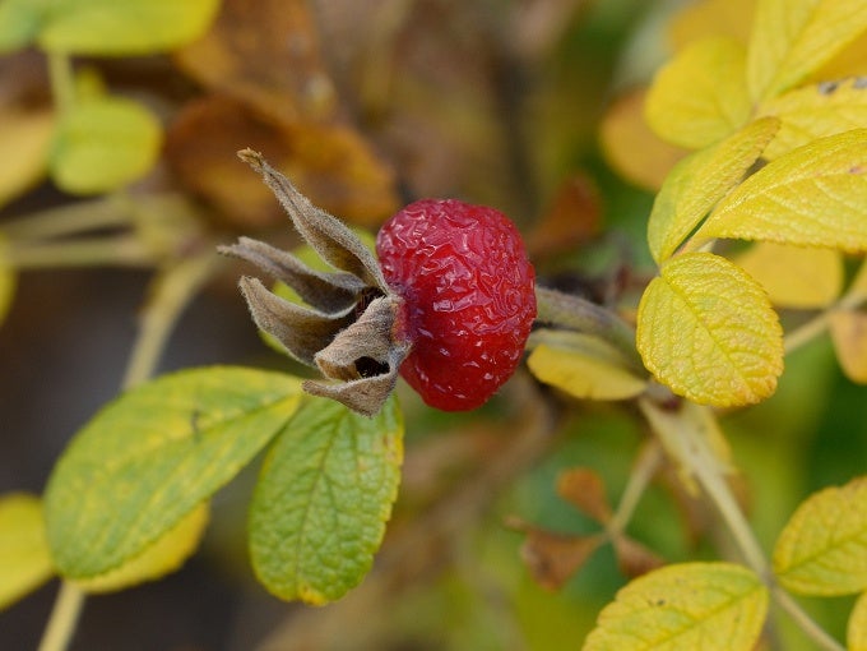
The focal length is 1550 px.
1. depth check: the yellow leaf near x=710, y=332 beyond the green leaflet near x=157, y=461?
no
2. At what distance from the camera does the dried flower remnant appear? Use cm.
15.9 cm.
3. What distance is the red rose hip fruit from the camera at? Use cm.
Its depth is about 15.6 cm.
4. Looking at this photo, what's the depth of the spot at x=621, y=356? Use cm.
That's 17.4 cm.
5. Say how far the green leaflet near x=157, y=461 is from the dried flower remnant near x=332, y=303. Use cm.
Estimated: 3.4 cm.
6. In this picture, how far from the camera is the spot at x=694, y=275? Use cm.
About 15.0 cm from the camera.
